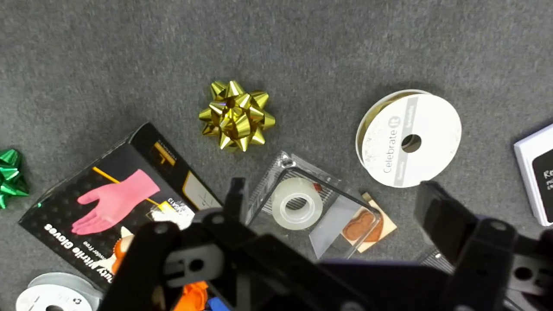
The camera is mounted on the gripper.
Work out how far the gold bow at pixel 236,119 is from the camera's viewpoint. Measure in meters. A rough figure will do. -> 0.28 meters
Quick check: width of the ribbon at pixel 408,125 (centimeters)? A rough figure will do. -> 10 centimeters
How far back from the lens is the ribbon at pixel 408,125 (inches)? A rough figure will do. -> 12 inches
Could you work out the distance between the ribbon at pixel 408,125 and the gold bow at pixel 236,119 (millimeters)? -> 164 millimeters
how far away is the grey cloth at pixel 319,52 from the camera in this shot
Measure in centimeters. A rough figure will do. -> 29 centimeters
